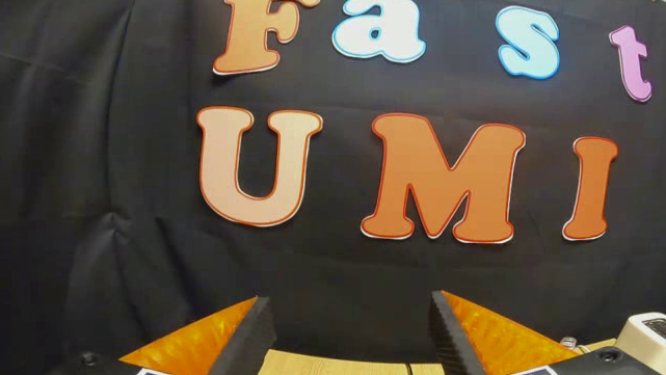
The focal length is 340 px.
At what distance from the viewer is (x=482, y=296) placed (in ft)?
2.304

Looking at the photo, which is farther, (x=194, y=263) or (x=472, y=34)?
(x=194, y=263)

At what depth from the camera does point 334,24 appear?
73.4 centimetres

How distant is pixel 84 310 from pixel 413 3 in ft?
3.956

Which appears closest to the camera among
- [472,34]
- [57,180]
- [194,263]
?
[57,180]

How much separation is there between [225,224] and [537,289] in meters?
0.791

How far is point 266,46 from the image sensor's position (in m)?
0.763

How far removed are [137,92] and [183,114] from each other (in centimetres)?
16.1

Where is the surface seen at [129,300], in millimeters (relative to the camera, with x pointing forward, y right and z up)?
(734, -549, -368)

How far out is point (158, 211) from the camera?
2.672ft

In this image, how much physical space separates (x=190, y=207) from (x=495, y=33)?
92.3cm

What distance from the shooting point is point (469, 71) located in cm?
68.2

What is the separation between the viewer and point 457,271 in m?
0.710

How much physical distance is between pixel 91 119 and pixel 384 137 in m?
0.734

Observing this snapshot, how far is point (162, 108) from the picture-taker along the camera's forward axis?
802 millimetres

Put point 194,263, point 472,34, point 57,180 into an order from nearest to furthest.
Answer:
point 57,180
point 472,34
point 194,263

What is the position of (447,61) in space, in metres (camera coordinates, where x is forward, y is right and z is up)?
(0.692, 0.269, 0.329)

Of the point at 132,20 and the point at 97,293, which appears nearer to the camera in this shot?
the point at 97,293

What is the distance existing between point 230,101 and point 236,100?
1.8 cm

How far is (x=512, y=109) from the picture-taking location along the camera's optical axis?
0.661 m

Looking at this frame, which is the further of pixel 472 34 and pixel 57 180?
pixel 472 34

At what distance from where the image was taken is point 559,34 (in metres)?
0.630

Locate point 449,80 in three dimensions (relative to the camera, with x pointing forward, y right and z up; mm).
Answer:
(690, 268, 273)
